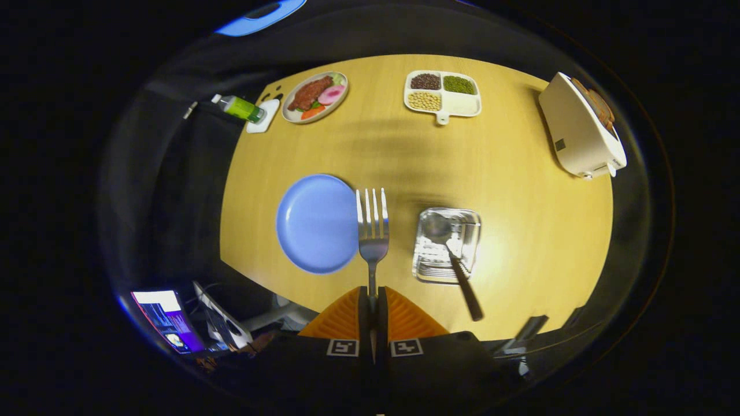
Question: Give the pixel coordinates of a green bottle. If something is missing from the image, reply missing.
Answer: x=242, y=108

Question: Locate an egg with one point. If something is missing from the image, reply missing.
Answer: missing

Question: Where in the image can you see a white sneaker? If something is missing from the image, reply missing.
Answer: missing

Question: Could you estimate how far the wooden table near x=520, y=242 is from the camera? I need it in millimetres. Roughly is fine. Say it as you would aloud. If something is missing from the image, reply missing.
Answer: Two hundred fifty-five millimetres

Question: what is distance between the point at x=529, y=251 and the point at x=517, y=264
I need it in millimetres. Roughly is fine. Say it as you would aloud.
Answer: Thirty-six millimetres

